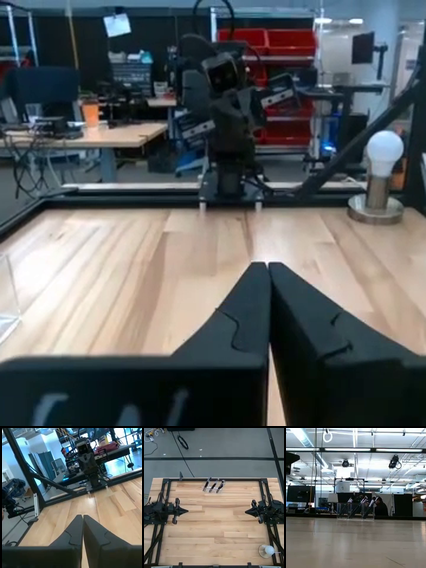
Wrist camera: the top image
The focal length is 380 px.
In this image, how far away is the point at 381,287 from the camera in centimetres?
46.4

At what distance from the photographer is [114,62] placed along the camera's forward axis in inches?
175.35

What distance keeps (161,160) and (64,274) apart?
6.521 feet

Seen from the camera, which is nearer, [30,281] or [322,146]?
[30,281]

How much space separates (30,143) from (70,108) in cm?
68.1

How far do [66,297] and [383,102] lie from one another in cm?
387.6

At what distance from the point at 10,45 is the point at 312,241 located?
15.520 ft

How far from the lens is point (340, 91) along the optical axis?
3.711m

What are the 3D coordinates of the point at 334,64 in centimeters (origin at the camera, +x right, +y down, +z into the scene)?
(127.2, -155.5, 394.9)

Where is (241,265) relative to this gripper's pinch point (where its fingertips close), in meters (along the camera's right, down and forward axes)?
(0.024, 0.053, 0.420)

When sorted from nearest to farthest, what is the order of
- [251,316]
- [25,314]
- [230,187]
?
[251,316], [25,314], [230,187]

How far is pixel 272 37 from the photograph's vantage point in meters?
4.272

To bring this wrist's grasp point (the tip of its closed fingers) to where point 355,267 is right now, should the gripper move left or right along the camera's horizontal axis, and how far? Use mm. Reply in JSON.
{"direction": "right", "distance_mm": 180}

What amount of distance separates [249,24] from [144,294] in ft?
14.971

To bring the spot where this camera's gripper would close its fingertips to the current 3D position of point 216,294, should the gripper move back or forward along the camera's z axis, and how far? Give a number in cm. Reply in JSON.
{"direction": "forward", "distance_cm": 35.3}

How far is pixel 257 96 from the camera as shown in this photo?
560 millimetres

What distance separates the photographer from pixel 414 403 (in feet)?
0.114

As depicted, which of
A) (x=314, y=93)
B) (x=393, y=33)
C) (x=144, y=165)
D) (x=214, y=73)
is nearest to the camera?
(x=214, y=73)

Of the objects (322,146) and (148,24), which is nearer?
(322,146)

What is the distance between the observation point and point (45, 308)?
0.446m

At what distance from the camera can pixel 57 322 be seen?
0.418 metres

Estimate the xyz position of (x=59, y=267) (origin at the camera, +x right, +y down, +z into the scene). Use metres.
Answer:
(-0.210, 0.074, 0.539)

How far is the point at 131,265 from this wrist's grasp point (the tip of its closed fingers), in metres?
0.451

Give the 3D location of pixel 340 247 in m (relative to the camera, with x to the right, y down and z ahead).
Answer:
(0.196, 0.052, 0.578)

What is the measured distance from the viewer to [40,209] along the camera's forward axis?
747 millimetres

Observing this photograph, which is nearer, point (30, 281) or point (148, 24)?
point (30, 281)

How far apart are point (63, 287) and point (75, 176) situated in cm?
227.3
